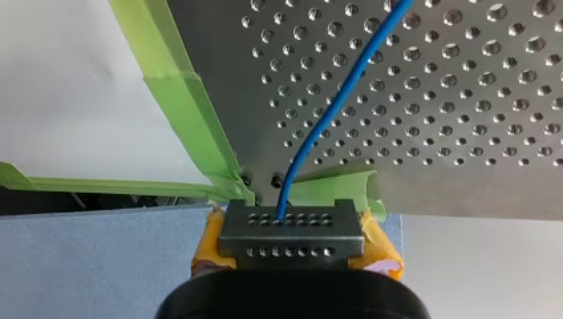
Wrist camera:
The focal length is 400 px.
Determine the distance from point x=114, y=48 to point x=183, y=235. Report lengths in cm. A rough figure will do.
Approximately 22 cm.
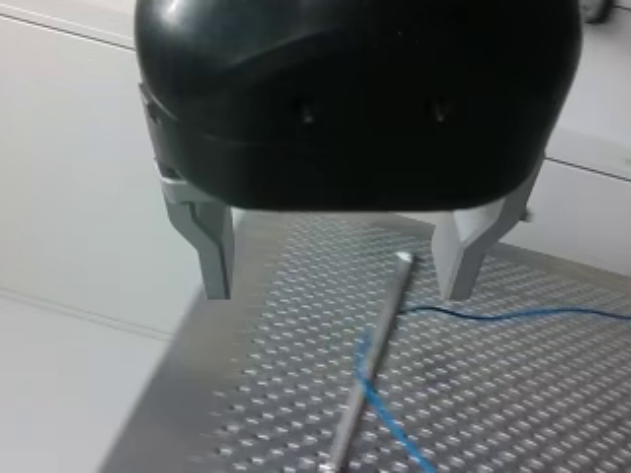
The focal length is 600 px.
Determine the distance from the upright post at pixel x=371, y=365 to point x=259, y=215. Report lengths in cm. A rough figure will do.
Approximately 38 cm.
